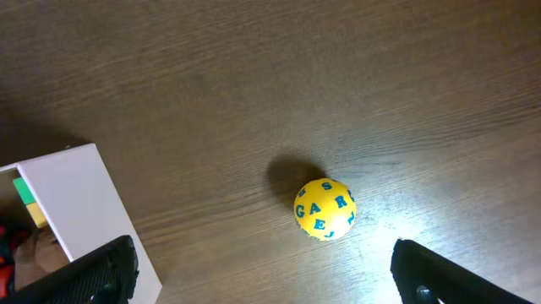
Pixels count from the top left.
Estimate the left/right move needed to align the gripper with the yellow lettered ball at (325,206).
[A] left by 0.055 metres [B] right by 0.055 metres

[B] right by 0.055 metres

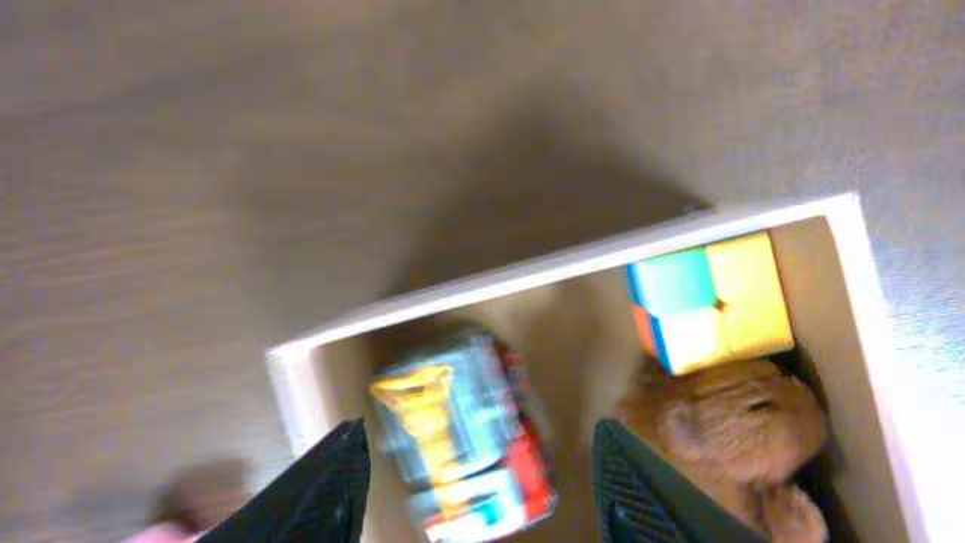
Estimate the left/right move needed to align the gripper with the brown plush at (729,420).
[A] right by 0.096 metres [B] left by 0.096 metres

[A] right by 0.096 metres

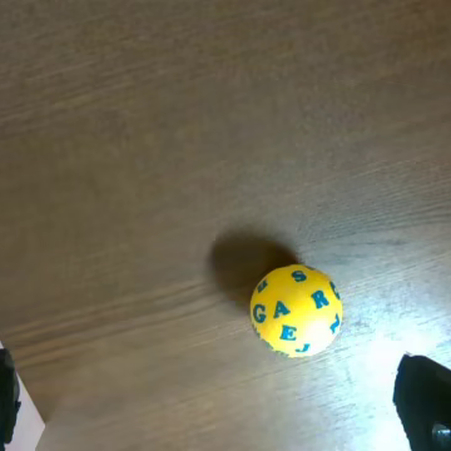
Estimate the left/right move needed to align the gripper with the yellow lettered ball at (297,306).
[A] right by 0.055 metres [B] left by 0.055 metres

[A] right by 0.055 metres

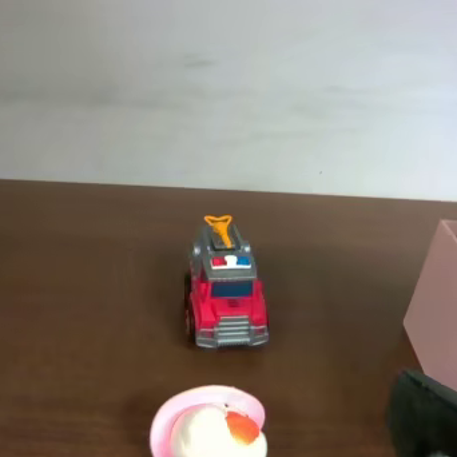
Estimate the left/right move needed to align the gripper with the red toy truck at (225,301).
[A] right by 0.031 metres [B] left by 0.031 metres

[A] right by 0.031 metres

